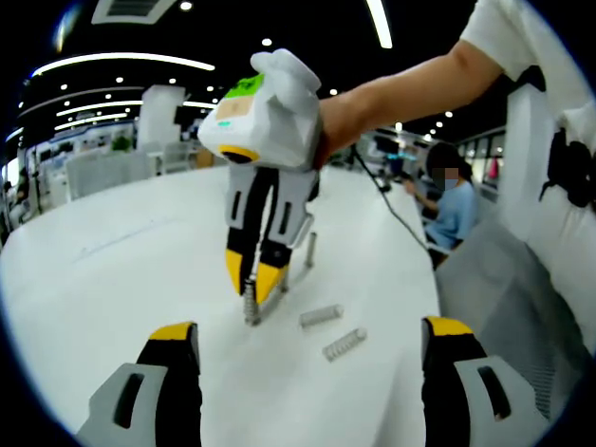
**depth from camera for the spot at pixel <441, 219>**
39.4 inches

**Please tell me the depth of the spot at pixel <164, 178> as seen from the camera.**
31.9 inches

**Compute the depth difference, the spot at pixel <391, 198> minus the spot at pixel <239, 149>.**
32.8 inches

